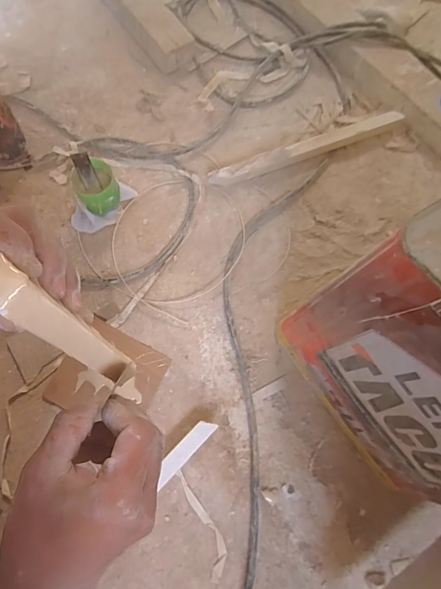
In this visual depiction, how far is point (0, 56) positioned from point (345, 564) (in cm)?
85.8

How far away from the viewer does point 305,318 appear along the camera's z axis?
15.23 inches

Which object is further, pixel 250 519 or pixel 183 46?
pixel 183 46

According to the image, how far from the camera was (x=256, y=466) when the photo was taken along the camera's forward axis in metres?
0.407

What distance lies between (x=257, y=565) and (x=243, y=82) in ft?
2.187

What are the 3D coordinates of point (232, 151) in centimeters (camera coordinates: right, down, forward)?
(1.4, -21.4, 55.8)

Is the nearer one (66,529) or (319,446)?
(66,529)

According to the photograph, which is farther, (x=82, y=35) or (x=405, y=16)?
(x=405, y=16)

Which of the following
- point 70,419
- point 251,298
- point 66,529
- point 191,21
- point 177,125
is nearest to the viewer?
point 66,529

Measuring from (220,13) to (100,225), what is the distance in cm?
44.7

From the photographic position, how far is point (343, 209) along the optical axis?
54.8cm

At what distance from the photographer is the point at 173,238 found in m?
0.491

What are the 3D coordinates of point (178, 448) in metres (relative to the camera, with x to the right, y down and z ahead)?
(-0.049, 0.172, 0.387)

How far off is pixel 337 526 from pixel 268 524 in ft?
0.253

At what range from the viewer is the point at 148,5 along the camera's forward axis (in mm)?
561

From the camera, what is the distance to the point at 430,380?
27.1cm

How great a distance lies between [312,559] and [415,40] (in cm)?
81.3

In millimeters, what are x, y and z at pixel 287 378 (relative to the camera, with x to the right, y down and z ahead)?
(79, 105, 455)

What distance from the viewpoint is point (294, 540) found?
395mm

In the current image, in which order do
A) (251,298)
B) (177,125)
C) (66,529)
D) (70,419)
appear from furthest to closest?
1. (177,125)
2. (251,298)
3. (70,419)
4. (66,529)

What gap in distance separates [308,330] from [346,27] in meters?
0.503

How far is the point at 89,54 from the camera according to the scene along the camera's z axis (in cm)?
57.6

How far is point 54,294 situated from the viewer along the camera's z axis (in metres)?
0.186
